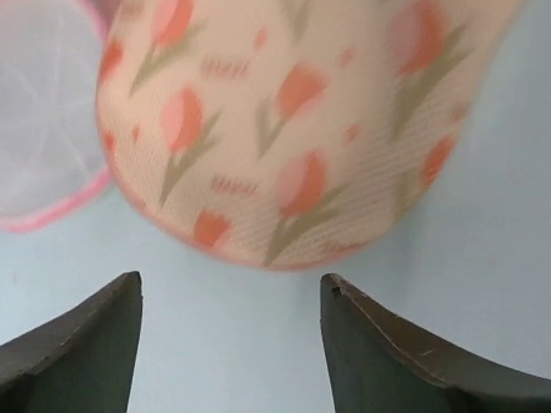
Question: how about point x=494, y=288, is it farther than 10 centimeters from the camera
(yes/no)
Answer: Yes

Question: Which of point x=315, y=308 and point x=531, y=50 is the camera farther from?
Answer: Point x=315, y=308

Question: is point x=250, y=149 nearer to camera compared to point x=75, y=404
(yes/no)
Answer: No

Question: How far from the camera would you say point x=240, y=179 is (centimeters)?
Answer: 22 centimeters

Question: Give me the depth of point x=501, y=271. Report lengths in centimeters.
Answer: 22 centimeters

